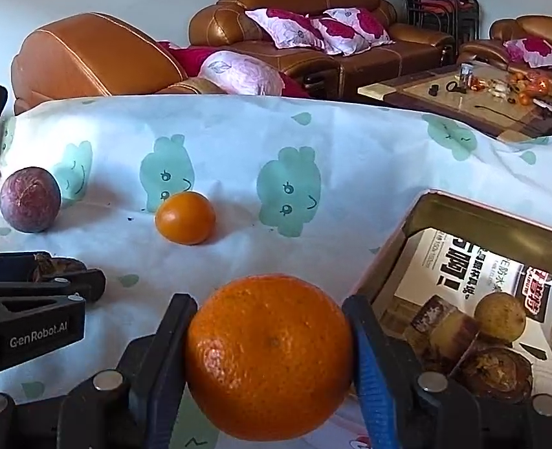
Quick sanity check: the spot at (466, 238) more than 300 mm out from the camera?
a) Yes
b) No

b)

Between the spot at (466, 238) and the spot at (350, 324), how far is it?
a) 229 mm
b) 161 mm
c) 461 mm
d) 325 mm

b)

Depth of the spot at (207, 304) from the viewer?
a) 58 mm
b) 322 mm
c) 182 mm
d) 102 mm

d)

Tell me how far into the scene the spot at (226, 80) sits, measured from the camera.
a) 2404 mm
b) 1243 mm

b)

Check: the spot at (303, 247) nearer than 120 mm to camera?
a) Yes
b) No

b)

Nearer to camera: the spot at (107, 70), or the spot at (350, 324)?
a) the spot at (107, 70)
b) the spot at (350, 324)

b)

